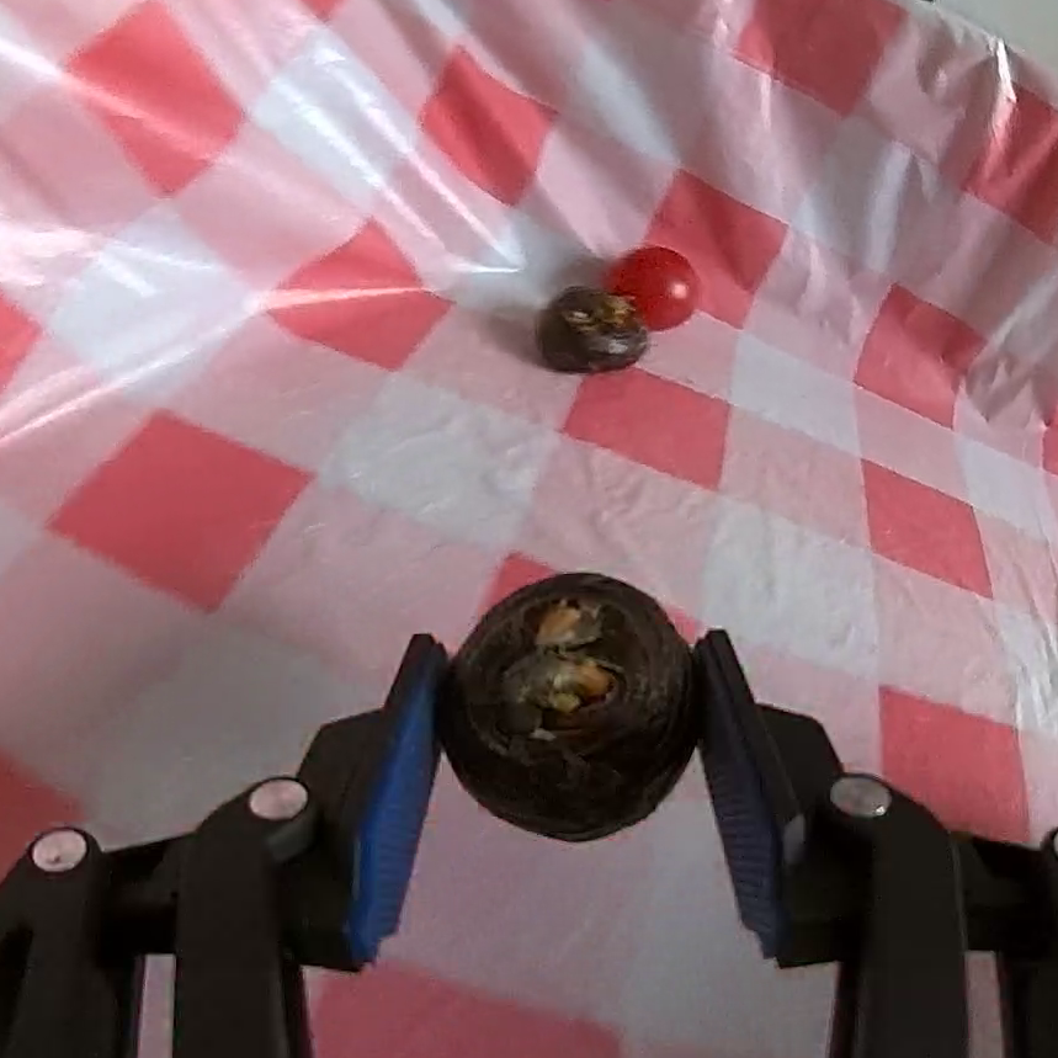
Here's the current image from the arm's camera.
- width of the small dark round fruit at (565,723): 37 mm
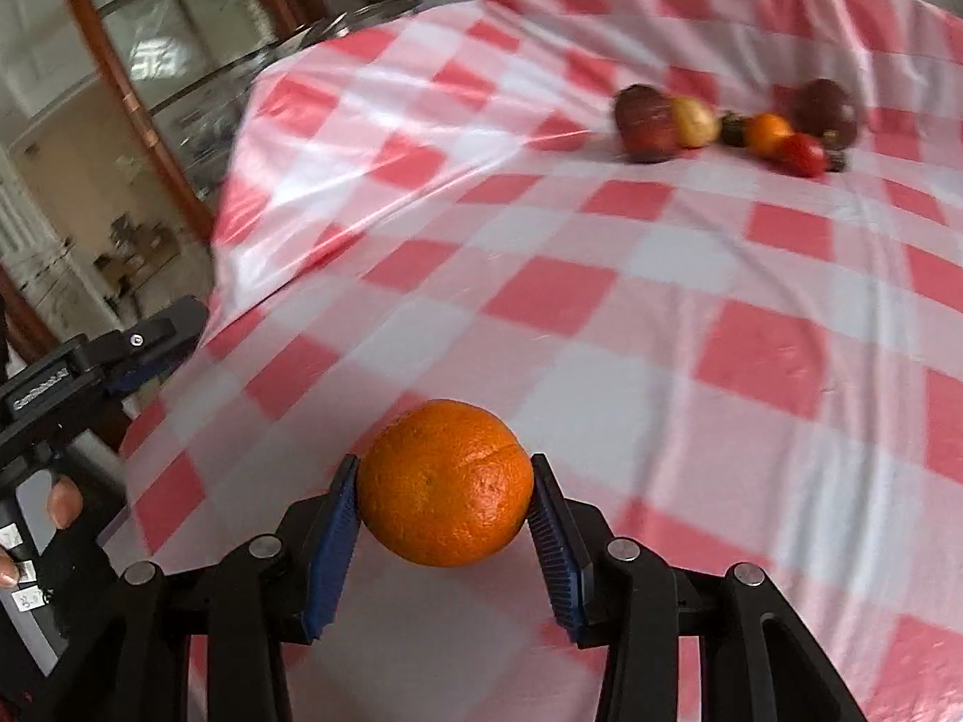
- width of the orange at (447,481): 44 mm
